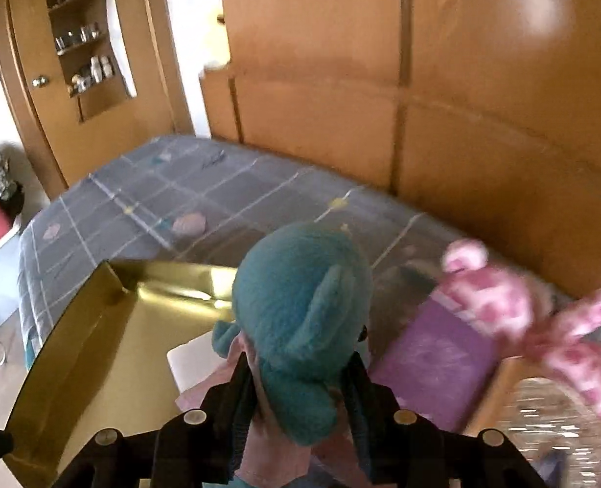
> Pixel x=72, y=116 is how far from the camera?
121.0cm
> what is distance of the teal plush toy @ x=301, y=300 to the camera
10.0cm
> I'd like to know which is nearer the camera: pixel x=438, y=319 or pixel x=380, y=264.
pixel x=438, y=319
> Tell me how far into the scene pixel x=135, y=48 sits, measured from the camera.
130.9cm
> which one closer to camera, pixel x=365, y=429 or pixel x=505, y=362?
pixel x=365, y=429
